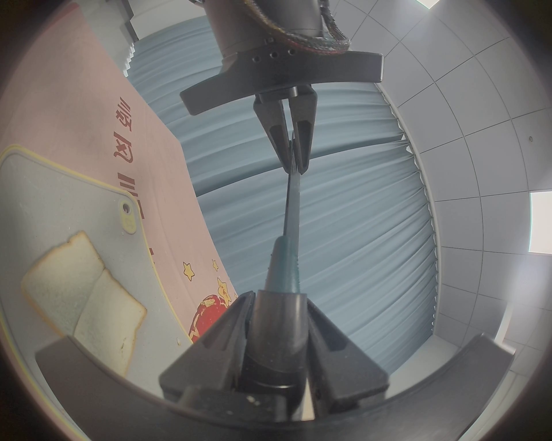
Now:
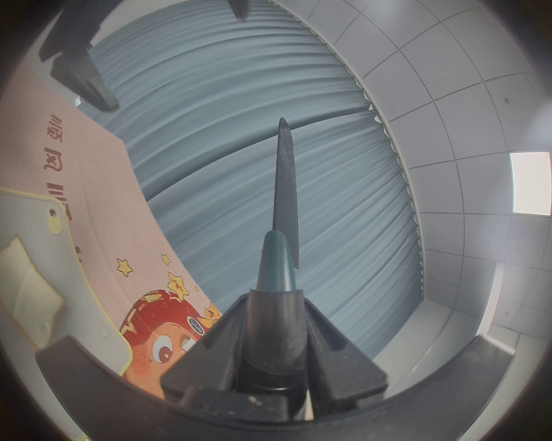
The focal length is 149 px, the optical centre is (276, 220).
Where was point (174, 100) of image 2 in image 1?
[221, 110]
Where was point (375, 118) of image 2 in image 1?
[407, 148]
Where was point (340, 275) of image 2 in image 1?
[357, 300]
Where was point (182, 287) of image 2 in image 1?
[227, 293]
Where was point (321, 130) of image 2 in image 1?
[356, 157]
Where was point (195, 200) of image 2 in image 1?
[232, 209]
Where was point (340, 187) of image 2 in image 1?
[368, 214]
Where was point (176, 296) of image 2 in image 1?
[223, 302]
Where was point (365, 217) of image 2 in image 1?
[388, 246]
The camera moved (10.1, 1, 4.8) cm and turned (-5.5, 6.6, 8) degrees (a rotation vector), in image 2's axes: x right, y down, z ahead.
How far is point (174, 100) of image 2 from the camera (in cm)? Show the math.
Match in image 1: (221, 110)
Lens distortion: too large to triangulate
Estimated depth ≈ 80.9 cm
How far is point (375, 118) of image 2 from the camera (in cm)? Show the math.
Match in image 1: (407, 148)
Lens distortion: too large to triangulate
Estimated depth ≈ 135.2 cm
